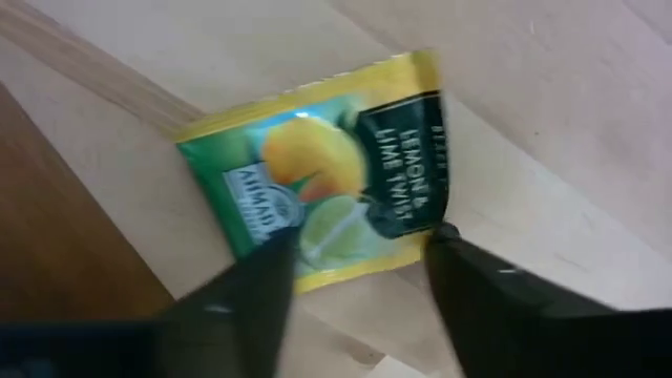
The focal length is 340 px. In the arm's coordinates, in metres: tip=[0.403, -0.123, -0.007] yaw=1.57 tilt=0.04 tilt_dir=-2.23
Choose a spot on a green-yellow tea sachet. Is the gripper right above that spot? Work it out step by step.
Green-yellow tea sachet: pixel (327, 189)
Spot straight below the gripper: (367, 244)
Error right in the image ≈ -0.012 m
Error up in the image ≈ 0.022 m
Image right, in the arm's axes = (cos(yaw), sin(yaw)) = (cos(1.57), sin(1.57)) = (0.001, 1.000)
Image up, in the arm's axes = (-sin(yaw), cos(yaw)) = (-1.000, 0.001)
Move = error right * image right + error up * image up = -0.012 * (0.001, 1.000) + 0.022 * (-1.000, 0.001) = (-0.022, -0.012) m
New position = tip + move = (0.403, -0.123) + (-0.022, -0.012) = (0.381, -0.135) m
Length of the move = sqrt((-0.022)^2 + (-0.012)^2) = 0.025 m
Lined up (within 0.02 m)? 0.025 >= 0.02, so no
